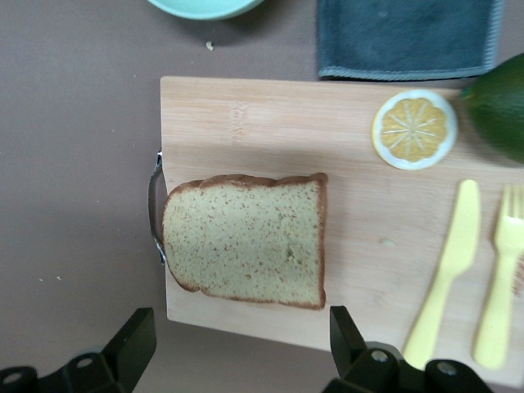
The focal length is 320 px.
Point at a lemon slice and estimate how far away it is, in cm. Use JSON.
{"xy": [415, 127], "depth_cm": 23.3}
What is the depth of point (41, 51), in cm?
29.1
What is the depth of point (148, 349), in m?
0.143
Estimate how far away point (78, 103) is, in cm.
29.6
